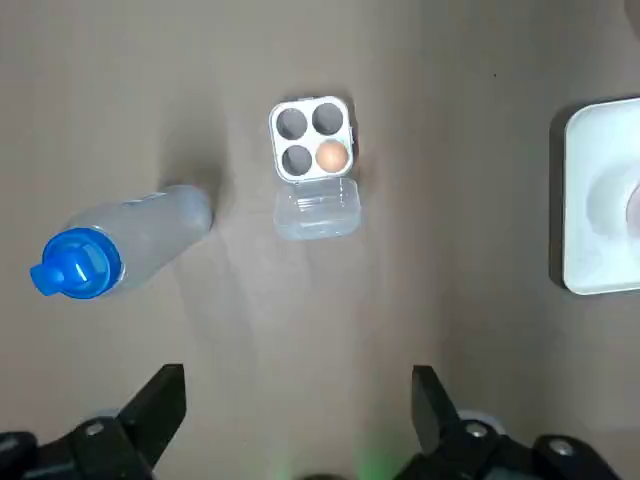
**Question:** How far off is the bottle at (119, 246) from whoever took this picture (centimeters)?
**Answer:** 34.1 cm

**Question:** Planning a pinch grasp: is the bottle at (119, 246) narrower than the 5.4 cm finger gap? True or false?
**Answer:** false

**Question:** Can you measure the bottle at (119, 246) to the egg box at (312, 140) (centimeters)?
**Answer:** 27.1 cm

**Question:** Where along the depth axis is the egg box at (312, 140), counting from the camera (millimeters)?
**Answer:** 504 mm

